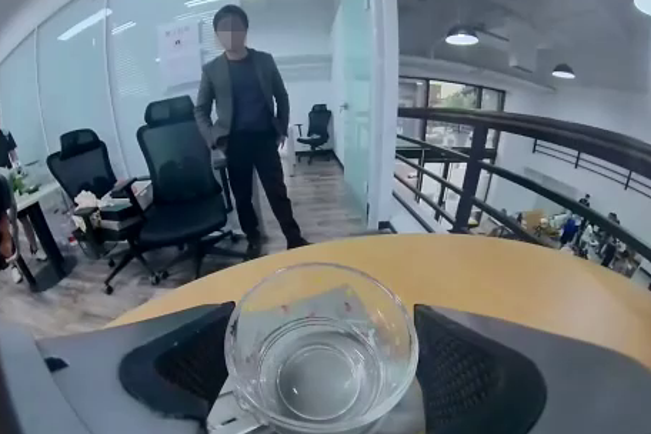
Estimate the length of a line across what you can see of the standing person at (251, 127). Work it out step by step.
Physical size ≈ 49.9 cm
Edge pixels: (204, 138), (287, 120)
Apparent size = √((287 − 204)² + (138 − 120)²) = 85 px
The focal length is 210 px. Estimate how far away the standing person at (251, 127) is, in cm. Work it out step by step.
Depth = focal length × physical size / apparent size = 210 × 49.9 / 85 = 123.3 cm
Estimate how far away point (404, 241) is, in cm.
34.7
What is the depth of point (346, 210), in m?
2.16
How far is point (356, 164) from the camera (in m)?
1.95
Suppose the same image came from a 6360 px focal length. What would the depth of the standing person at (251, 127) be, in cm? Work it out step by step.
Depth = focal length × physical size / apparent size = 6360 × 49.9 / 85 = 3733.7 cm
